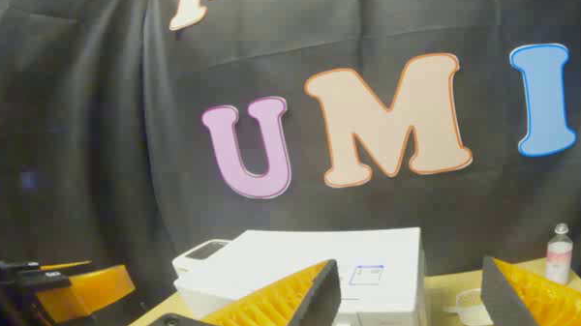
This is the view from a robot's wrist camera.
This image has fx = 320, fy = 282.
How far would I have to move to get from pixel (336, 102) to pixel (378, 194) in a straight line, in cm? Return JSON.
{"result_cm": 27.1}
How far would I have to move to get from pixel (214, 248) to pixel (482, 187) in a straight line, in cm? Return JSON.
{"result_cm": 75.6}
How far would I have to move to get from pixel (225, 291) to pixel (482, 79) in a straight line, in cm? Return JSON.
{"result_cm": 70.5}
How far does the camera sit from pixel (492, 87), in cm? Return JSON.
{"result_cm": 55.4}
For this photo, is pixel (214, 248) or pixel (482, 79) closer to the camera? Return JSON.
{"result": "pixel (482, 79)"}
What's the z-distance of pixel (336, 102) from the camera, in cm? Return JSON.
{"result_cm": 70.8}
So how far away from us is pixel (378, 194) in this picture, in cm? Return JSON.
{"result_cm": 72.6}
